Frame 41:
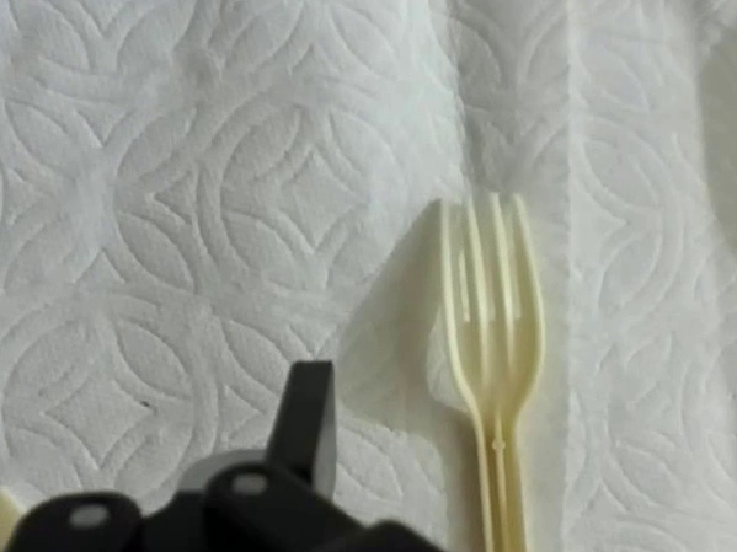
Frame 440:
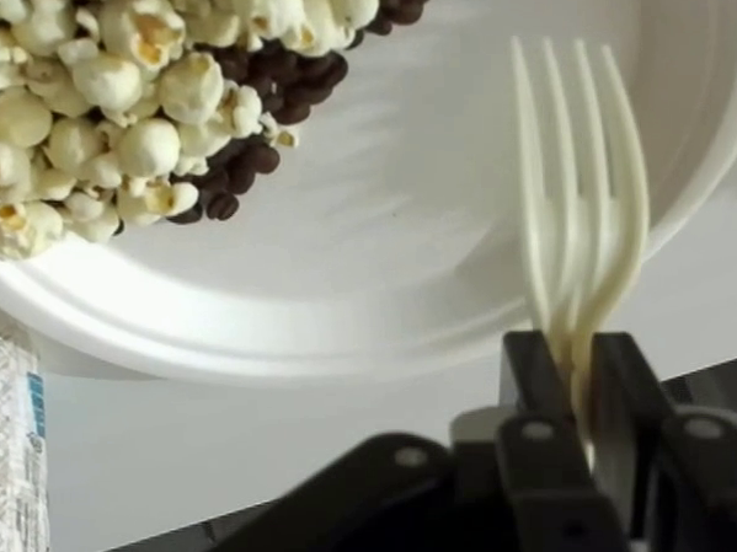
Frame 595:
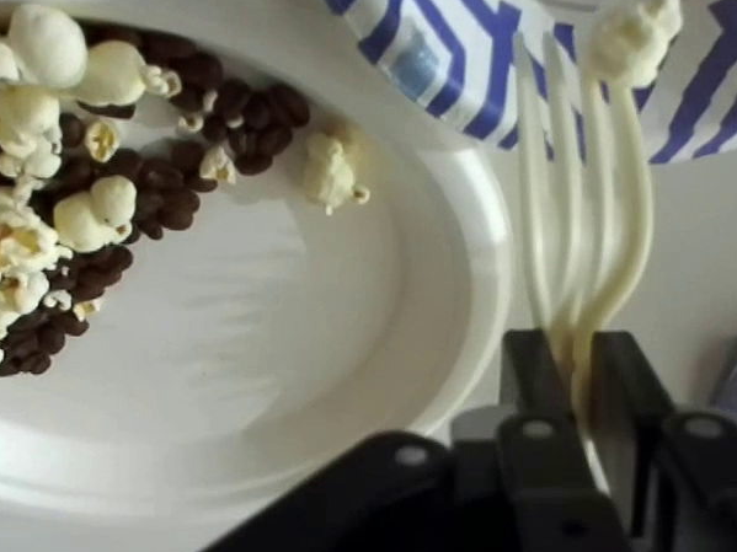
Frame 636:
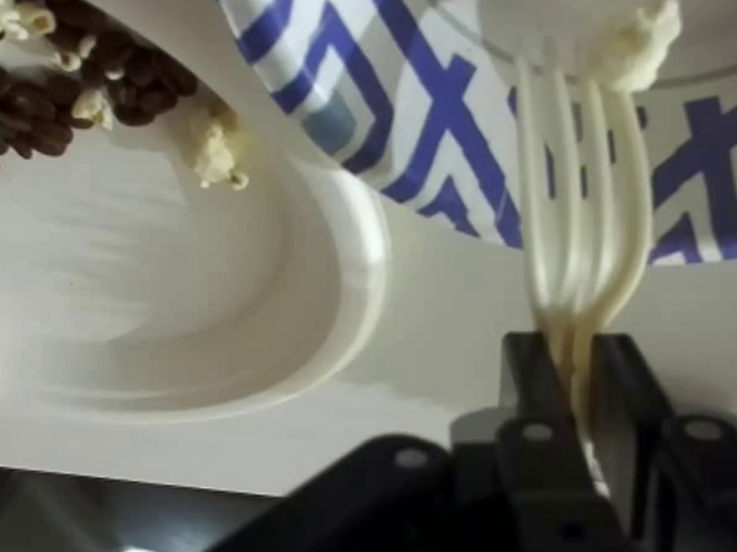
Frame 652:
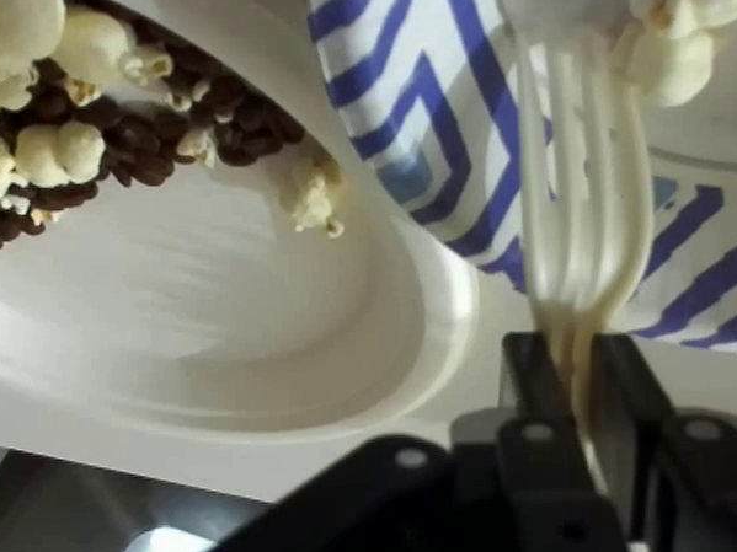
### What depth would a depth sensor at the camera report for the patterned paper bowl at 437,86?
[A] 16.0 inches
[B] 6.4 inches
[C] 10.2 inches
B

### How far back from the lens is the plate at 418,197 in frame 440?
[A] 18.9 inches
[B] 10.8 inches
B

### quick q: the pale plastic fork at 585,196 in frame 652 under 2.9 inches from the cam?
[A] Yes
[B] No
B

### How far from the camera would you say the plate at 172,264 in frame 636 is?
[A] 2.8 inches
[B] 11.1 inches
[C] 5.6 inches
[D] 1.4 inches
B

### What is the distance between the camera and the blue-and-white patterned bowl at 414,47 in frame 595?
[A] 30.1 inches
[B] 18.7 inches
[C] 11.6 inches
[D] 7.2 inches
D

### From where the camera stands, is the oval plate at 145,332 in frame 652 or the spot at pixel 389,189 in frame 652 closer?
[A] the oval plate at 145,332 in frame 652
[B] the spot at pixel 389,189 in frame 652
B

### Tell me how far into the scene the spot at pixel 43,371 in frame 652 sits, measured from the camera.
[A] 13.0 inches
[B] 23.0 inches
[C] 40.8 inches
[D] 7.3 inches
A

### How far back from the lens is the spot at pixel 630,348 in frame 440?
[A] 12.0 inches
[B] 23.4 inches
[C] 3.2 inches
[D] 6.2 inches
D

